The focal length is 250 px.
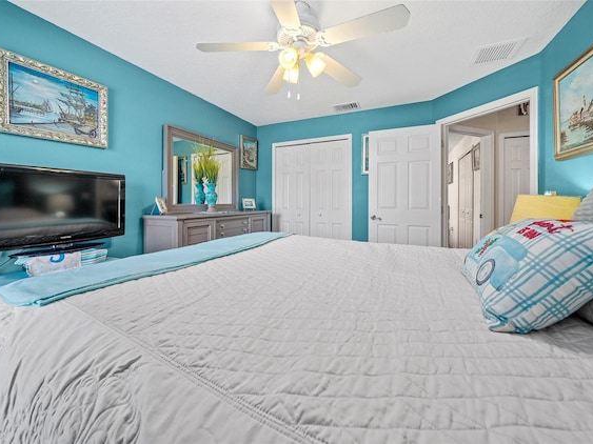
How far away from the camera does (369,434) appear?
13.8 inches

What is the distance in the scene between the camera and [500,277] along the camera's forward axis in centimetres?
66

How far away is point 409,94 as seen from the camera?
320 centimetres

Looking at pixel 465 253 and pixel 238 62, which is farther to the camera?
pixel 238 62

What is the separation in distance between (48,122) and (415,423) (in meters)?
2.81

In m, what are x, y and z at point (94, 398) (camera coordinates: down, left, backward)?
(0.33, 0.38, -0.47)

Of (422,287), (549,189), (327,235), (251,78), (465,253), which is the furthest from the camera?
(327,235)

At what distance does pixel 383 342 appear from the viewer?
566mm

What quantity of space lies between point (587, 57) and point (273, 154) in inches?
139

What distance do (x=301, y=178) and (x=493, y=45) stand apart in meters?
2.67

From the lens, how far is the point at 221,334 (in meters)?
0.59

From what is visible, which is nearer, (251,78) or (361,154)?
(251,78)

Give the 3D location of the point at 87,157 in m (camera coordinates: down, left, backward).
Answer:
(-0.56, 1.82, -2.17)

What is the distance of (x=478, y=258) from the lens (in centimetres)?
89

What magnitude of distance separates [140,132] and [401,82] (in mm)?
2911

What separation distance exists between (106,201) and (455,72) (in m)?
3.66

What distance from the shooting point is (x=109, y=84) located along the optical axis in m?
2.32

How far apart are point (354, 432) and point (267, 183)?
4.25 meters

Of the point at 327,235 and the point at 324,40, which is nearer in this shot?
the point at 324,40

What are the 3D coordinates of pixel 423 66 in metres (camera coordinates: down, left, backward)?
(-1.57, -1.29, -2.56)

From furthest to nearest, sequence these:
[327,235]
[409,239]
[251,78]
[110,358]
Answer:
[327,235] → [409,239] → [251,78] → [110,358]

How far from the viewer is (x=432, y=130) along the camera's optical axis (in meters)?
3.15

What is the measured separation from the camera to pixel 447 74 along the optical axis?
106 inches
